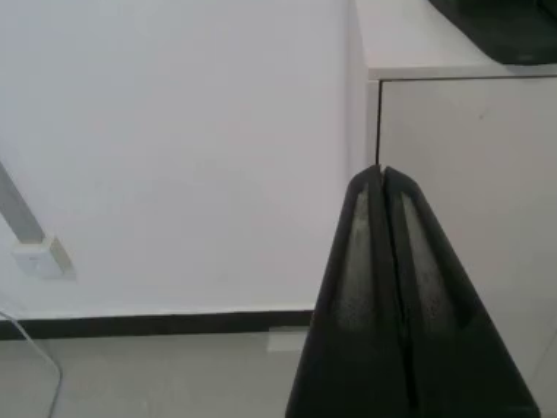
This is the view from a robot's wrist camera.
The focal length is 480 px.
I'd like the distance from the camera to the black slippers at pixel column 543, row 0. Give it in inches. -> Approximately 13.4 inches
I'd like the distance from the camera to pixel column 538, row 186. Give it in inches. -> Approximately 14.6 inches
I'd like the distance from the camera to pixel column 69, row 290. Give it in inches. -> Approximately 34.5 inches
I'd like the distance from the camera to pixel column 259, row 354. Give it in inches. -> Approximately 35.6 inches
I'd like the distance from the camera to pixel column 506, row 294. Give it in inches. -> Approximately 18.3 inches
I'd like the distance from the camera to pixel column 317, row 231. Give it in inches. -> Approximately 29.7 inches
